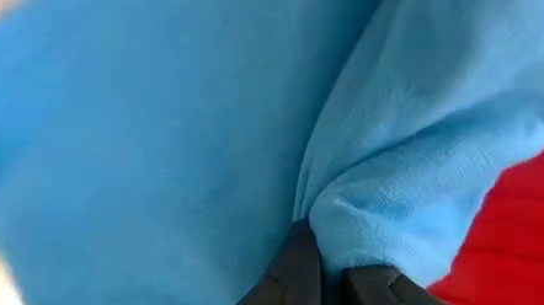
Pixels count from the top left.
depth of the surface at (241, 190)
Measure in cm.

15.3 cm, roughly.

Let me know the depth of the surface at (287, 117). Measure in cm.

Approximately 15.1 cm.

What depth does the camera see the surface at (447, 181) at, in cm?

That's 9.7 cm.

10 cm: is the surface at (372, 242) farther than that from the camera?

no

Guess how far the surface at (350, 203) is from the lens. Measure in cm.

Maybe 9.3 cm.

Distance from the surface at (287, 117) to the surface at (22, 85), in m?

About 0.092 m, straight-line.

